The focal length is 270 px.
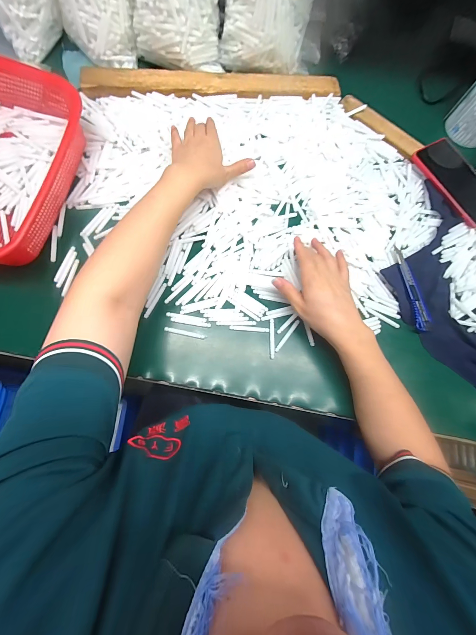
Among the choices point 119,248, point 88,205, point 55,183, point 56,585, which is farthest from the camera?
point 88,205

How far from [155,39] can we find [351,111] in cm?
35.1

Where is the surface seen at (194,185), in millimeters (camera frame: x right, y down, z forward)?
(-56, -170, 345)

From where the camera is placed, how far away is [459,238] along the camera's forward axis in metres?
0.444

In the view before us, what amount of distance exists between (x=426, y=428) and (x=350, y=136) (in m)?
0.479

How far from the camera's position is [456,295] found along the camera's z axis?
431mm

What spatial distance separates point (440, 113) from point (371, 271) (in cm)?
37.6

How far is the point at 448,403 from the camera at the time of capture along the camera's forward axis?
0.419 metres

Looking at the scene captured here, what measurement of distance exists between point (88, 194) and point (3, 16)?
30.3 centimetres

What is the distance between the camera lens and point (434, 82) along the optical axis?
52.7 cm

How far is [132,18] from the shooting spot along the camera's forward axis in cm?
44.0

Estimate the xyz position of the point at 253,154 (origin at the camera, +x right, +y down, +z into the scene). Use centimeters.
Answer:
(2.6, -27.7, 45.8)

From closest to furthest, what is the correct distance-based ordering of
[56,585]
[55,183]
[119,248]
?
1. [56,585]
2. [119,248]
3. [55,183]

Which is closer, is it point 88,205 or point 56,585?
point 56,585

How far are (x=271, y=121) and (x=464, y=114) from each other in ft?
1.118

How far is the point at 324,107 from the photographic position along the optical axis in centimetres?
48.2

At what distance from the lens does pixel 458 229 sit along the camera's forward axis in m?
0.446

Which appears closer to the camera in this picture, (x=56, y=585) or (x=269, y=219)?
(x=56, y=585)

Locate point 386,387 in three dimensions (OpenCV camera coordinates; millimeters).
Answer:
(186, 88, 338)

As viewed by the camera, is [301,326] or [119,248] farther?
[301,326]

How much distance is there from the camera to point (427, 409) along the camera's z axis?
426mm

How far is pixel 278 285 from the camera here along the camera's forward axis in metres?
0.379

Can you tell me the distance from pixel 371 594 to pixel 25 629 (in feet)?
0.567
